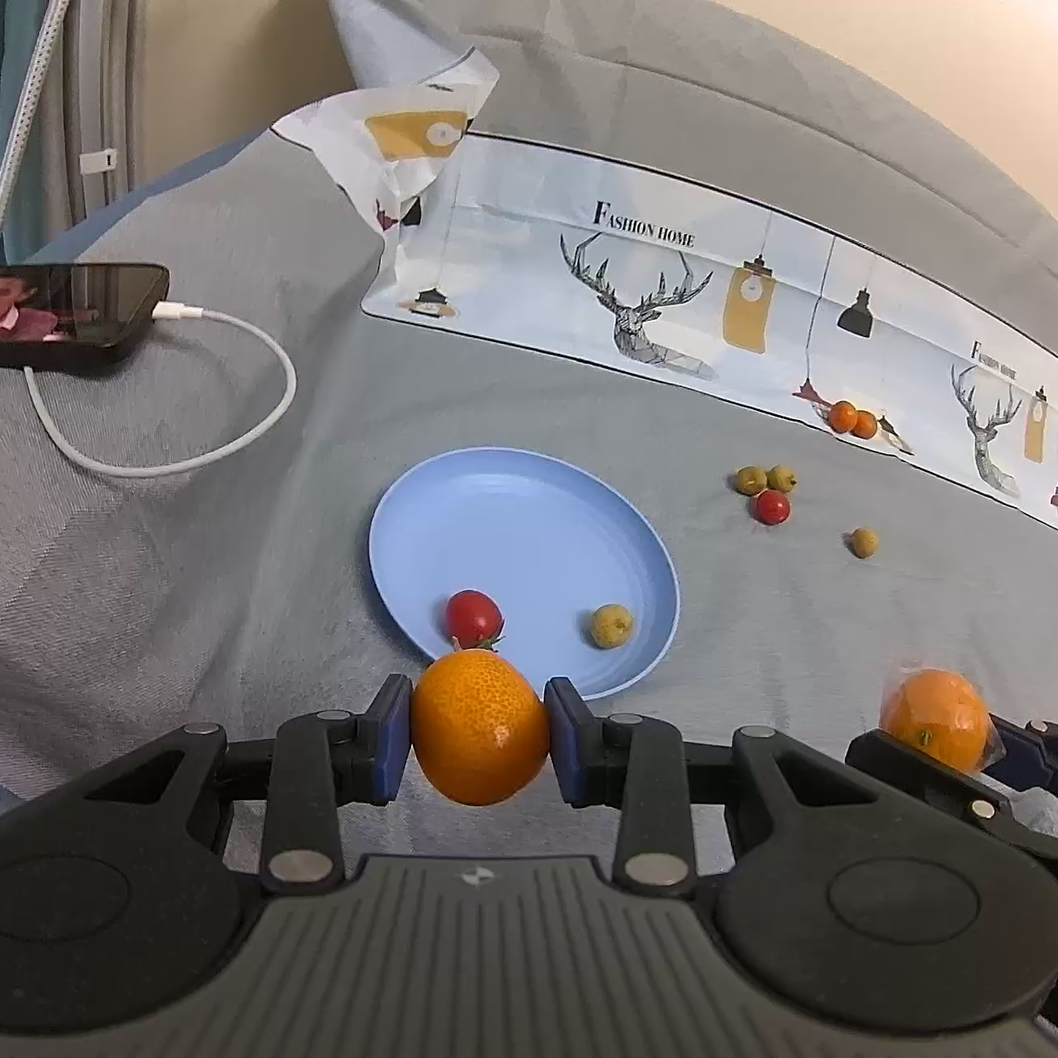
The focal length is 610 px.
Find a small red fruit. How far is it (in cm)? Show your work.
Location: (474, 615)
Endpoints: (445, 620), (502, 617)
Size in pixels = √((502 − 445)² + (620 − 617)²) = 57 px
Physical size ≈ 3.2 cm
Depth = focal length × physical size / size in pixels = 610 × 3.2 / 57 = 34.2 cm
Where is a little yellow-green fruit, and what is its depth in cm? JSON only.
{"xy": [610, 625], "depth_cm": 34.9}
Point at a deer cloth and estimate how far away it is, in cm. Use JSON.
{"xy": [663, 277], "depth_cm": 65.6}
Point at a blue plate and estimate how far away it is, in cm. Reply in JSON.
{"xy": [631, 538], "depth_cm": 40.8}
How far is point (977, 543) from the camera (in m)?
0.55
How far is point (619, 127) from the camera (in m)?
0.55
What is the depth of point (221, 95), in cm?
66.0
